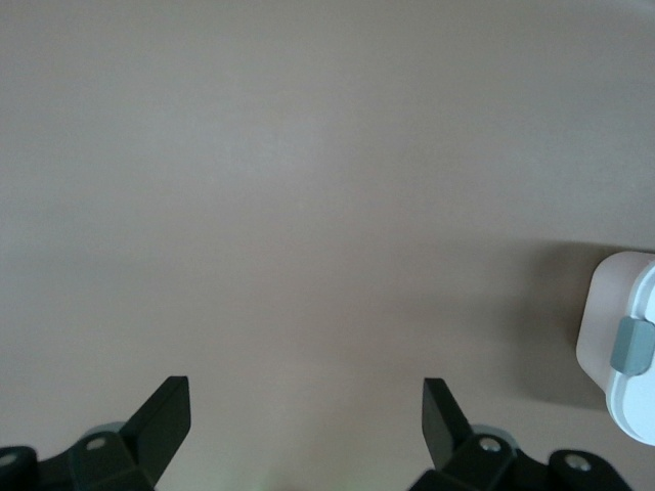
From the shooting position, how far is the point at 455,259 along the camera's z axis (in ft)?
1.99

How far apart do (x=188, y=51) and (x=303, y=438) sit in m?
0.65

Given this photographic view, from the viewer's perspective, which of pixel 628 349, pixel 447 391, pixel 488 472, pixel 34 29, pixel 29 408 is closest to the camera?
pixel 488 472

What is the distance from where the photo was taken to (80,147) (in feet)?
2.09

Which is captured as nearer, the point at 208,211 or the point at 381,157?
the point at 381,157

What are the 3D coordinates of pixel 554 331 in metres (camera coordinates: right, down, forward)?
(0.345, 0.127, 0.608)

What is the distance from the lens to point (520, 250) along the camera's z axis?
0.59 m

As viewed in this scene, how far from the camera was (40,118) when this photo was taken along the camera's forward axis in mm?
636

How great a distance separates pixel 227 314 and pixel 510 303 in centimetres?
45.0

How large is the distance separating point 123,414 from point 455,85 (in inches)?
30.63

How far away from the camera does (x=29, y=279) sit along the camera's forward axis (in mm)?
681

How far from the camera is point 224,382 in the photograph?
2.211 feet

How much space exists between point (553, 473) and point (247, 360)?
24.24 inches

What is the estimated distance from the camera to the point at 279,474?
27.17 inches

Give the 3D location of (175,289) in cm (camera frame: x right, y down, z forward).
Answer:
(-25.8, 6.7, 65.8)

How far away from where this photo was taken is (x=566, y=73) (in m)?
0.55

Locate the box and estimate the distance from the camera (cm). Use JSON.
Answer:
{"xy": [618, 347], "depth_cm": 45.6}

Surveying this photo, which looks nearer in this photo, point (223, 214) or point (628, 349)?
point (628, 349)
